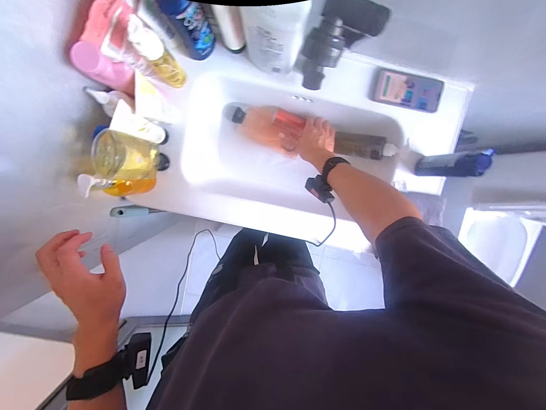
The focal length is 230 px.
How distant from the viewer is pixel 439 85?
1.851ft

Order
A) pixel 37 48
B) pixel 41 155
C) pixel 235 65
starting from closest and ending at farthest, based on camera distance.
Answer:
pixel 37 48 → pixel 41 155 → pixel 235 65

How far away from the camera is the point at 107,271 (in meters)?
0.34

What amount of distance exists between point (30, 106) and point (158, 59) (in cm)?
21.5

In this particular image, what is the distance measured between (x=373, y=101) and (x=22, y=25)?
25.43 inches

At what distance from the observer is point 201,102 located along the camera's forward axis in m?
0.62

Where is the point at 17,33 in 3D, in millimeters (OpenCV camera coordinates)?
(-332, -222, 301)

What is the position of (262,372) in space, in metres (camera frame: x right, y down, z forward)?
(-0.012, 0.189, 0.262)

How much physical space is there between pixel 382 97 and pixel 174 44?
511 millimetres

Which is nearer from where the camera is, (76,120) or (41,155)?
(41,155)

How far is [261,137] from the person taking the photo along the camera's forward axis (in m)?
0.68

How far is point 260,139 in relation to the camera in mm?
679

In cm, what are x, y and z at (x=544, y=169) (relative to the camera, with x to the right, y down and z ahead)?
(99.7, -12.9, 85.2)

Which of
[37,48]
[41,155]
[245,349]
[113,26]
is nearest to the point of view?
[245,349]

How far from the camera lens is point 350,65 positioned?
56.6 cm

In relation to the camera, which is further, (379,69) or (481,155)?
(379,69)

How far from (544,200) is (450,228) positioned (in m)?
0.33

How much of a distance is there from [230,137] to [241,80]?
0.16m

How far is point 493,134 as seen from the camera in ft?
3.35

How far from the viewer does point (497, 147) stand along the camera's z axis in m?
1.03

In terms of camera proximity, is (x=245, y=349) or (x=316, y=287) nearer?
(x=245, y=349)

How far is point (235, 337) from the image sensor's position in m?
0.30

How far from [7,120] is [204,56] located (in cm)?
37.9
